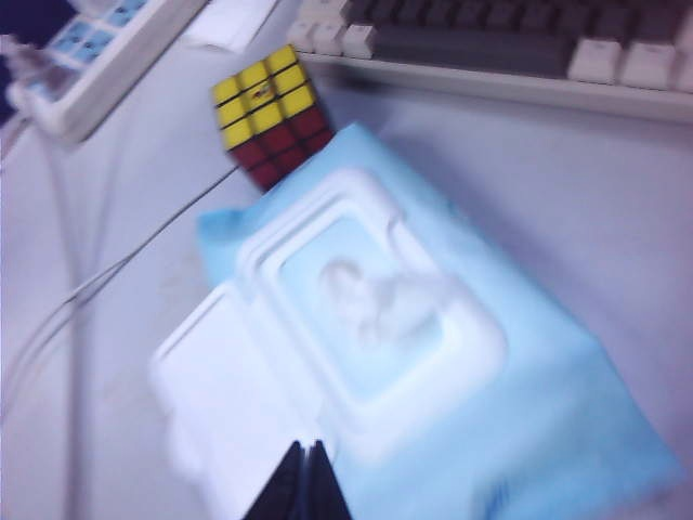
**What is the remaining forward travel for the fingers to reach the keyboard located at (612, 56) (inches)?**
7.6 inches

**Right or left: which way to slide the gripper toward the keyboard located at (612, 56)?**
right

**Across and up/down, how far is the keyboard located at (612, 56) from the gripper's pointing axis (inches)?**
5.1 inches right and 1.6 inches up

